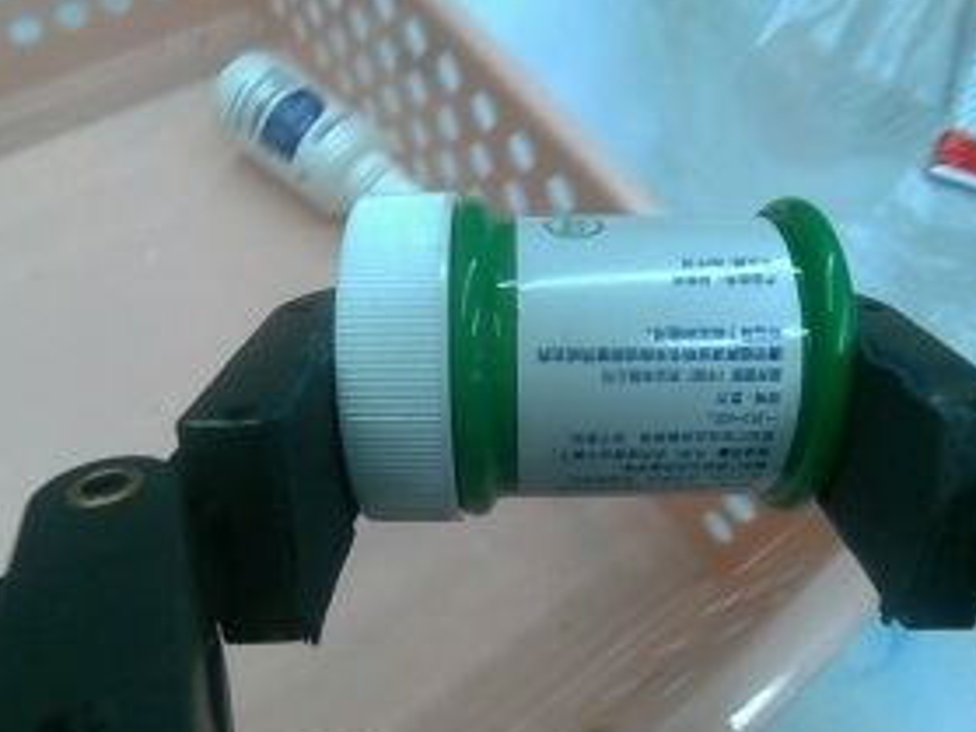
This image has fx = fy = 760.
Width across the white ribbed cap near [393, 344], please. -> 1.3 cm
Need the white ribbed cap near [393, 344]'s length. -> 4.0 cm
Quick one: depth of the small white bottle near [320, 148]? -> 22.1 cm
